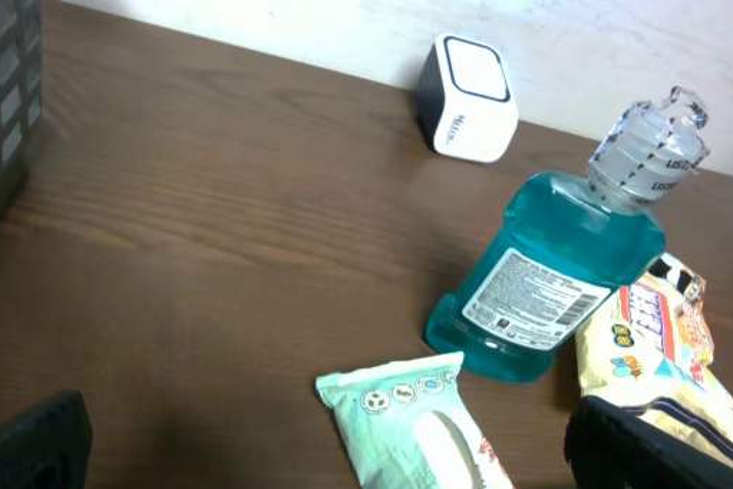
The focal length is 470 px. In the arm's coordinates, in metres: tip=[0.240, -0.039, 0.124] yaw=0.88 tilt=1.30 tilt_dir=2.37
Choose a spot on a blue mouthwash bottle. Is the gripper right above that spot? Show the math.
Blue mouthwash bottle: at (577, 243)
Going straight down, the gripper lands: below the picture
Offset right in the picture ≈ 0.125 m
Offset up in the picture ≈ 0.122 m
Picture right, in the arm's axes = (cos(yaw), sin(yaw)) = (cos(0.88), sin(0.88)) = (0.637, 0.771)
Picture up, in the arm's axes = (-sin(yaw), cos(yaw)) = (-0.771, 0.637)
Move = offset right × picture right + offset up × picture up = 0.125 × (0.637, 0.771) + 0.122 × (-0.771, 0.637) = (-0.014, 0.174) m
New position = tip + move = (0.240, -0.039) + (-0.014, 0.174) = (0.226, 0.135) m
Length of the move = √((-0.014)² + 0.174²) = 0.175 m
Lined up (within 0.02 m)? 0.175 ≥ 0.02, so no
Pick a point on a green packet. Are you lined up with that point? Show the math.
Green packet: at (428, 466)
Going straight down, the gripper lands: below the picture
Offset right in the picture ≈ 0.074 m
Offset up in the picture ≈ 0.041 m
Picture right, in the arm's axes = (cos(yaw), sin(yaw)) = (cos(0.88), sin(0.88)) = (0.637, 0.771)
Picture up, in the arm's axes = (-sin(yaw), cos(yaw)) = (-0.771, 0.637)
Move = offset right × picture right + offset up × picture up = 0.074 × (0.637, 0.771) + 0.041 × (-0.771, 0.637) = (0.016, 0.083) m
New position = tip + move = (0.240, -0.039) + (0.016, 0.083) = (0.256, 0.044) m
Length of the move = √(0.016² + 0.083²) = 0.085 m
Lined up (within 0.02 m)? 0.085 ≥ 0.02, so no
